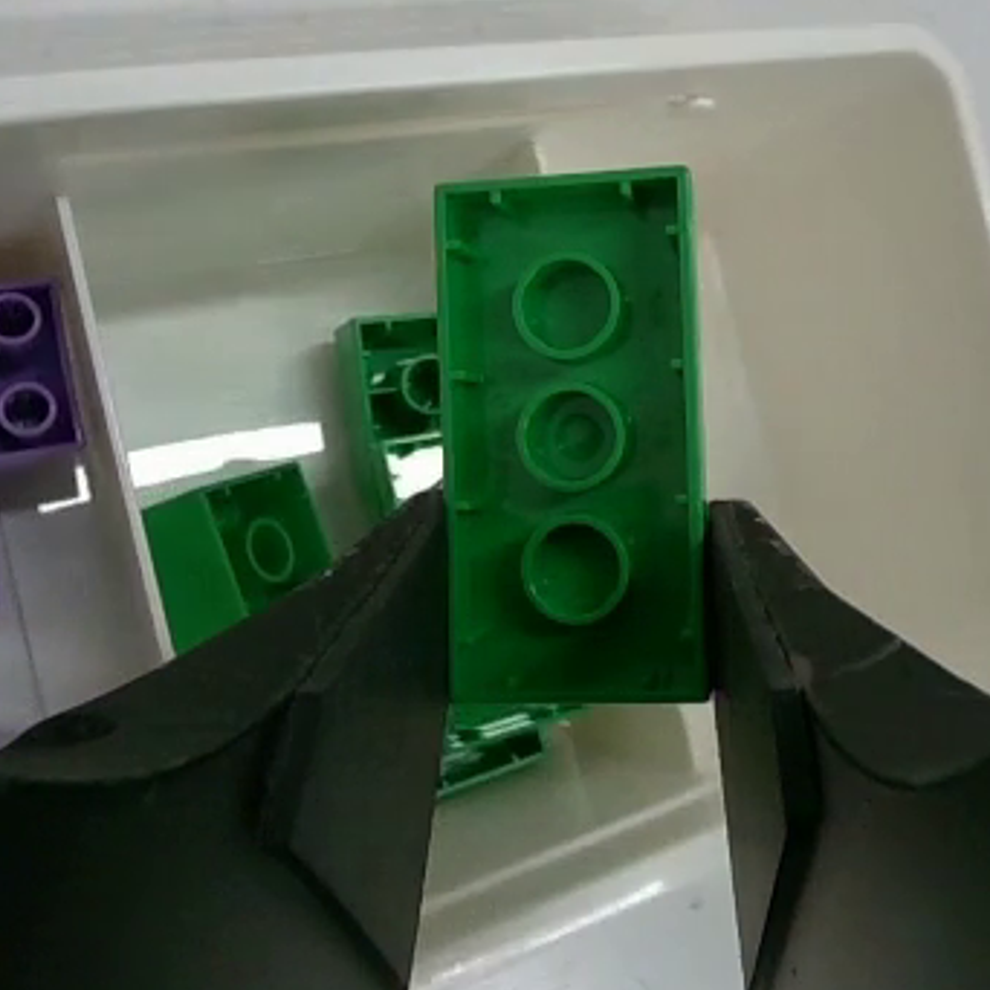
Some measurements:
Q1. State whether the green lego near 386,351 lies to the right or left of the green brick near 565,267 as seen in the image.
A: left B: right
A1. A

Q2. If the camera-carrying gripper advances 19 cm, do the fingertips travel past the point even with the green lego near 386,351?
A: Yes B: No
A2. A

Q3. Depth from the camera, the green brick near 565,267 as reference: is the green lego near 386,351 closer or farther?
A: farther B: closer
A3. A

